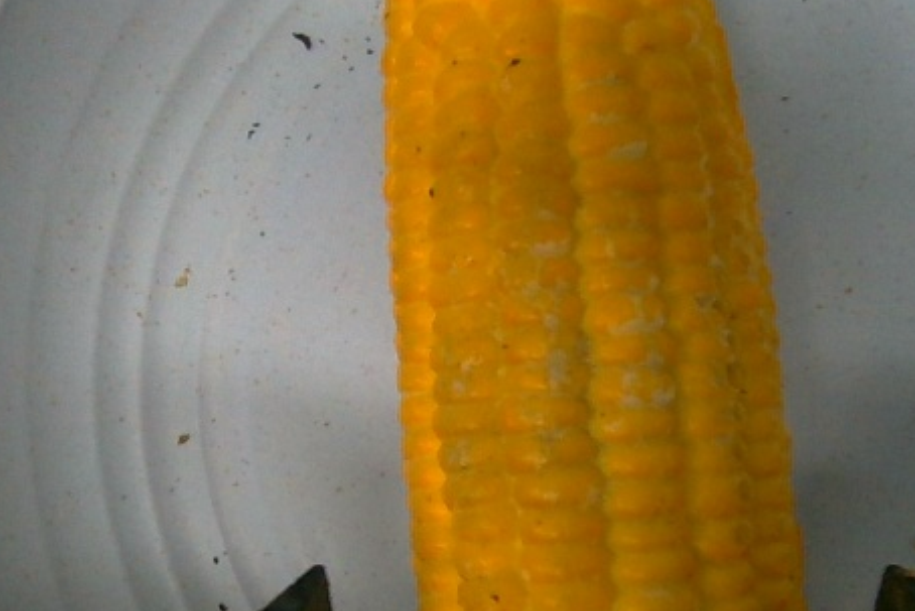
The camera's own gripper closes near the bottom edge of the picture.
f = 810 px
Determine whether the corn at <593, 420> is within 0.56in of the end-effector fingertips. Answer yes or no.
No.
